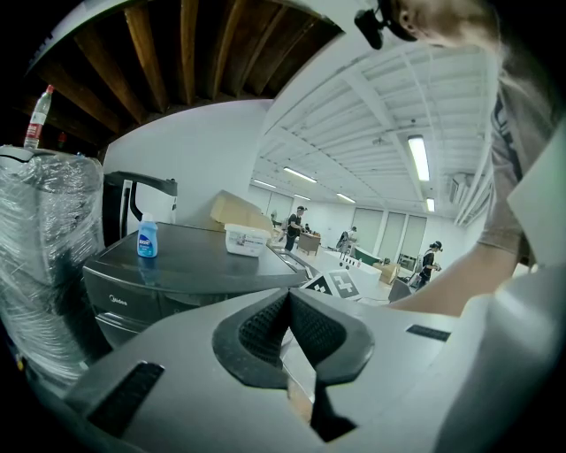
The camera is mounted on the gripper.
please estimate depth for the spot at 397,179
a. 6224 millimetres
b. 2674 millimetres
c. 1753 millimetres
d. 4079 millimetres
b
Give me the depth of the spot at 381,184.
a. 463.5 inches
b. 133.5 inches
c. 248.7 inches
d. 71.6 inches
b
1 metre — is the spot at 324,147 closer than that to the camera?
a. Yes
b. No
b
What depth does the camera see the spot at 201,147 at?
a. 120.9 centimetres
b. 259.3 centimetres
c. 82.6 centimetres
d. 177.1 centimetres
a
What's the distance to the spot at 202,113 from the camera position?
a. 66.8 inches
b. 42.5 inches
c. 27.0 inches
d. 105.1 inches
b
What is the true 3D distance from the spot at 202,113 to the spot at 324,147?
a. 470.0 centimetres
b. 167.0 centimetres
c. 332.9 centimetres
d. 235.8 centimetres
d
